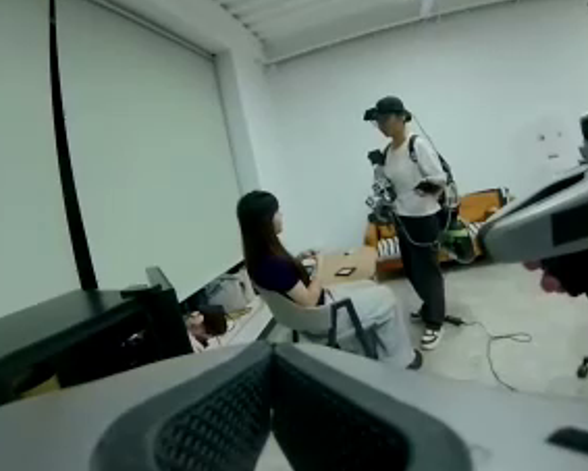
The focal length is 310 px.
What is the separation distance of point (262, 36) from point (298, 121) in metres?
1.109

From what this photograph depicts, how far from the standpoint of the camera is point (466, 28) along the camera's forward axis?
2.845 meters

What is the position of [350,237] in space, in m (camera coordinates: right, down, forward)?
(0.662, 0.031, 3.701)

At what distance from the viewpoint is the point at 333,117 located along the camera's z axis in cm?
346.0

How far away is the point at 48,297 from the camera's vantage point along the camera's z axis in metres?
1.153

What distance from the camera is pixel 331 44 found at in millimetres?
3294

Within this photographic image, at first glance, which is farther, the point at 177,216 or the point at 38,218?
the point at 177,216

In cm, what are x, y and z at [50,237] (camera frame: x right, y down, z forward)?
(-109.2, 4.0, 119.0)

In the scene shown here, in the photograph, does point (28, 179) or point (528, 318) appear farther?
point (528, 318)

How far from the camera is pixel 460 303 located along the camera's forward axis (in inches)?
96.61

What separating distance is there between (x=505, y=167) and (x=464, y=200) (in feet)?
2.274

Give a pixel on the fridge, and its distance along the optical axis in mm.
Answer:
(73, 341), 513 mm

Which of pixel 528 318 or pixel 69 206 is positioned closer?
pixel 69 206

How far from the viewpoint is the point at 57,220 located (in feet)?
4.014

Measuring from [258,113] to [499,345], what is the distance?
2.933 meters

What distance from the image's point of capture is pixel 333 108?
3442 mm

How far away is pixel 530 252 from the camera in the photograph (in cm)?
15.7

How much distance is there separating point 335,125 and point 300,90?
0.621 metres
